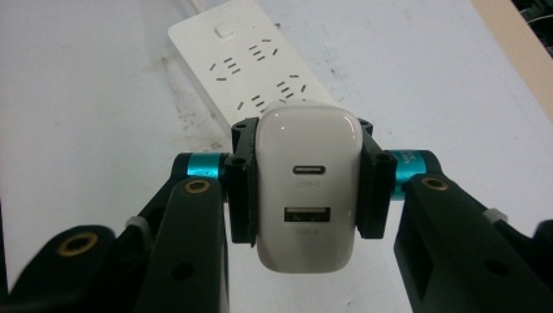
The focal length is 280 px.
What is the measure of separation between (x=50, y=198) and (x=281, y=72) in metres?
0.206

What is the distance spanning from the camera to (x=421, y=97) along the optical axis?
28.6cm

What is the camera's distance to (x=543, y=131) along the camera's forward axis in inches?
11.46

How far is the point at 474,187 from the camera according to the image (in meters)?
0.261

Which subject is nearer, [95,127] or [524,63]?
[95,127]

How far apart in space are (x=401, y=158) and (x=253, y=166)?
0.158ft

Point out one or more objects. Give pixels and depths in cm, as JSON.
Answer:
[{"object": "white USB charger", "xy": [308, 189], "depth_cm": 9.4}]

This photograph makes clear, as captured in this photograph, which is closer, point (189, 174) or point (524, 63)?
point (189, 174)

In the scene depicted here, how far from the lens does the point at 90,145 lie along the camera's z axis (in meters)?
0.230

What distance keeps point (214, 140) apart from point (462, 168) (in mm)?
231

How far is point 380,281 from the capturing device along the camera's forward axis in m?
0.224

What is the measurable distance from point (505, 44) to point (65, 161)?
46.5 cm

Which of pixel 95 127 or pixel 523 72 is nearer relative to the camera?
pixel 95 127

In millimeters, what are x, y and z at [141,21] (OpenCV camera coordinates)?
(-131, -131, 274)

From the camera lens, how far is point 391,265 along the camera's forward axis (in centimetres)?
22.9

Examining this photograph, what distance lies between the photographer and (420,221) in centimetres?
6.8

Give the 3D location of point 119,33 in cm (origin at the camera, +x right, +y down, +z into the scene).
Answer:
(-14.9, -11.7, 26.7)

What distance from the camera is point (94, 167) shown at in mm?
225
